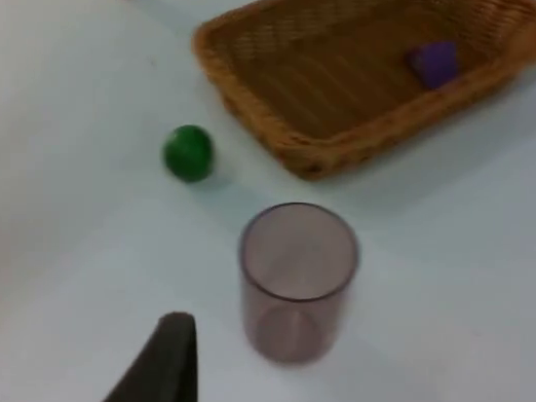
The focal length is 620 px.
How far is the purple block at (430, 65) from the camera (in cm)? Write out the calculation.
Real size ≈ 4.0 cm
Edges: (416, 73), (456, 53)
Apparent size = √((456 - 416)² + (73 - 53)²) = 45 px
Depth = focal length · real size / apparent size = 620 · 4.0 / 45 = 55.1 cm
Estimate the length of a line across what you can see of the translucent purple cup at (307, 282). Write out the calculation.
Real size ≈ 6.0 cm
Edges: (241, 282), (350, 282)
Apparent size = 350 - 241 = 109 px
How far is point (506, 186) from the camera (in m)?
0.514
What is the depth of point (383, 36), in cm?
63.7
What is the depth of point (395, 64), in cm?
60.8
